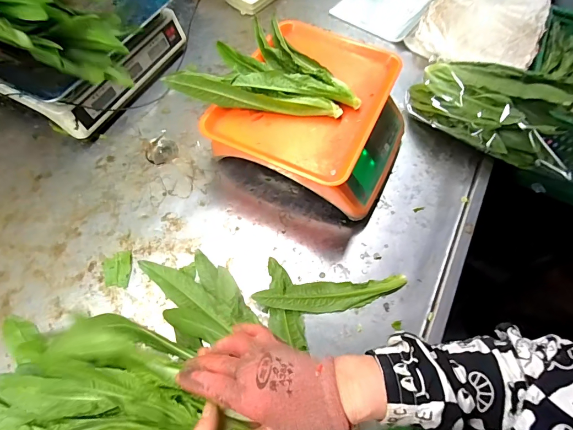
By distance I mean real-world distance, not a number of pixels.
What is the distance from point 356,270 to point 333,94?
271 millimetres

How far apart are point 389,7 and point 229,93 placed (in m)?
0.530

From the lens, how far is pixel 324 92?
1.672 feet

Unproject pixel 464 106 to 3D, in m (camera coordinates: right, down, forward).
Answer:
(0.302, -0.184, 0.580)

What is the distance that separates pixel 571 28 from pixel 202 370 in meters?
1.082

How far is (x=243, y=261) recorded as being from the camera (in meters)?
0.540

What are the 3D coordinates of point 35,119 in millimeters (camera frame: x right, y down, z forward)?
(-475, -181, 648)

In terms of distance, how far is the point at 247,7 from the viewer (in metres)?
0.789

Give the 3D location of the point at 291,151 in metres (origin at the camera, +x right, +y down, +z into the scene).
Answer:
(0.007, -0.092, 0.502)

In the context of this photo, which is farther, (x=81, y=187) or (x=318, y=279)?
(x=81, y=187)

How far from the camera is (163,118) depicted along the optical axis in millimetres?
658

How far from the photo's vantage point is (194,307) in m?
0.497

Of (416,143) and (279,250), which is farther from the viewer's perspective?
(416,143)

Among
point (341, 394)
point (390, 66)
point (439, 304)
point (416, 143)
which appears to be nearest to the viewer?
point (341, 394)

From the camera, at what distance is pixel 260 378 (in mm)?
308

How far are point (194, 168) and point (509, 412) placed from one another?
1.769ft

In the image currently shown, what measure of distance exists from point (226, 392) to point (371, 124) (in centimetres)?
40.6

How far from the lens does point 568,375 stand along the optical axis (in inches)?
10.80

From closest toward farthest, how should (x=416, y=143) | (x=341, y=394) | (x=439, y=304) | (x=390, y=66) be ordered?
(x=341, y=394), (x=439, y=304), (x=390, y=66), (x=416, y=143)

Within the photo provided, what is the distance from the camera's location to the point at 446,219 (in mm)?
576

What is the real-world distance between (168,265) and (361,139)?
1.155ft

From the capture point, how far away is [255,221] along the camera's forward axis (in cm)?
57.3

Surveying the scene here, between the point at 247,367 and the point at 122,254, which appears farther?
the point at 122,254
